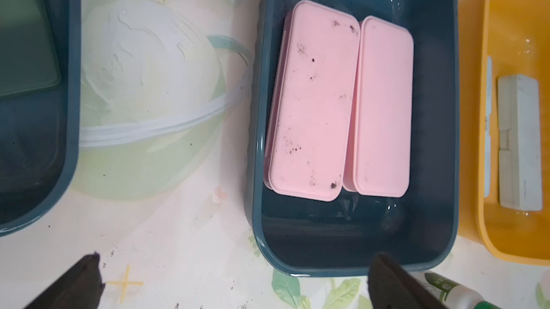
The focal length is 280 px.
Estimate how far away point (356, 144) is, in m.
0.322
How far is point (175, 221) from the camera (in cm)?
28.0
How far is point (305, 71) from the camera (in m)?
0.305
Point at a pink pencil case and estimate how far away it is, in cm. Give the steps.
Position in the image: (317, 68)
Edges: (299, 196), (324, 6)
Size in pixels = √((324 − 299)² + (196 − 6)²) = 192 px
True size ≈ 20.3 cm
Depth = focal length × true size / size in pixels = 280 × 20.3 / 192 = 29.6 cm
